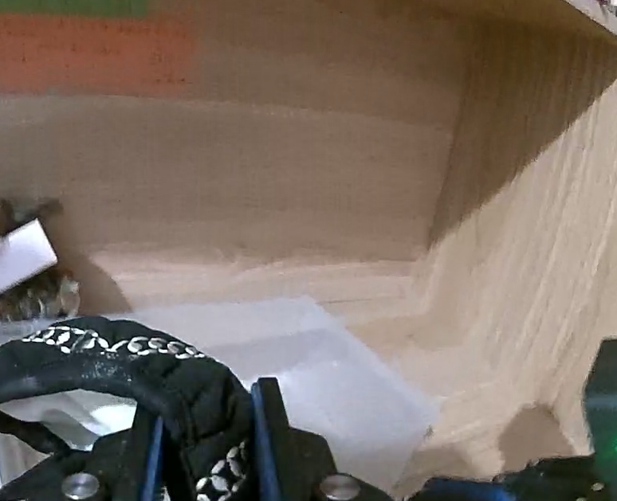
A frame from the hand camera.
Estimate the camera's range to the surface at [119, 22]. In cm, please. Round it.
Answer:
~33 centimeters
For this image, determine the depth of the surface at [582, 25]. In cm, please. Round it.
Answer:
~31 centimeters
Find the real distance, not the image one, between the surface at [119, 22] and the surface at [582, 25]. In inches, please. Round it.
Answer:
~14 inches
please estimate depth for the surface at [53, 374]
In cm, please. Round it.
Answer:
~9 centimeters
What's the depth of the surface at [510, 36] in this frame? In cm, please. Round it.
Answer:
~45 centimeters
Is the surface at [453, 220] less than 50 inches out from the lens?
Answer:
yes
